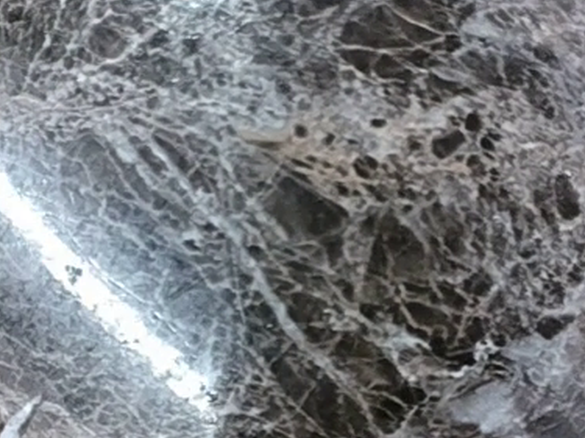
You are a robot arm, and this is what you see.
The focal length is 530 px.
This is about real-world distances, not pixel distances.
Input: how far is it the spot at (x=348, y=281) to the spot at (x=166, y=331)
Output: 3.4 centimetres or so.
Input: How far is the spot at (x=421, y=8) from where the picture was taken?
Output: 8.3 centimetres from the camera.
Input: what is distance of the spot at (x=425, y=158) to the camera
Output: The camera is 8.5 centimetres from the spot at (x=425, y=158).
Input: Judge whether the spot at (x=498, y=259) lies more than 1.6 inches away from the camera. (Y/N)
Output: Y
